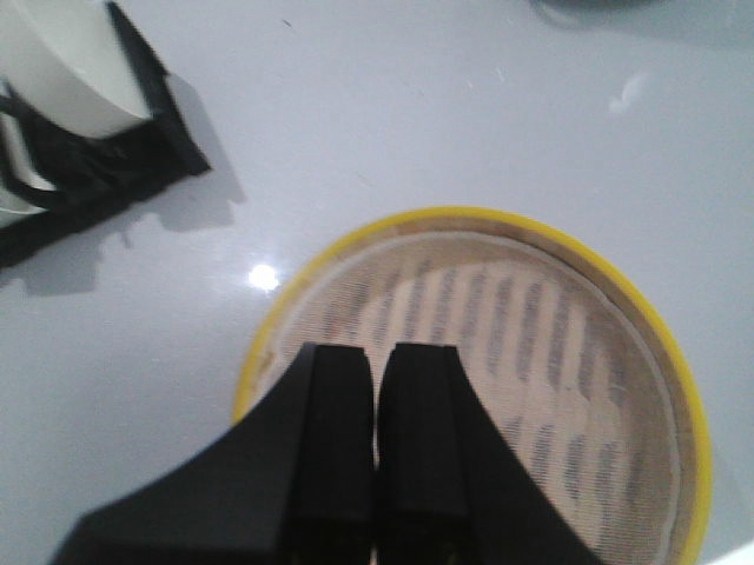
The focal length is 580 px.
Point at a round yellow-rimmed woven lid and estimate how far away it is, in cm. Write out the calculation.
Position in the image: (577, 370)
Edge pixels: (289, 283), (708, 445)
Span in the image = √((708 - 289)² + (445 - 283)²) = 449 px
Physical span ≈ 21.1 cm
Depth = focal length × physical span / span in the image = 580 × 21.1 / 449 = 27.3 cm
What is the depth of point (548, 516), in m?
0.073
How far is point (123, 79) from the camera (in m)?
0.417
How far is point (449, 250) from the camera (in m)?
0.317
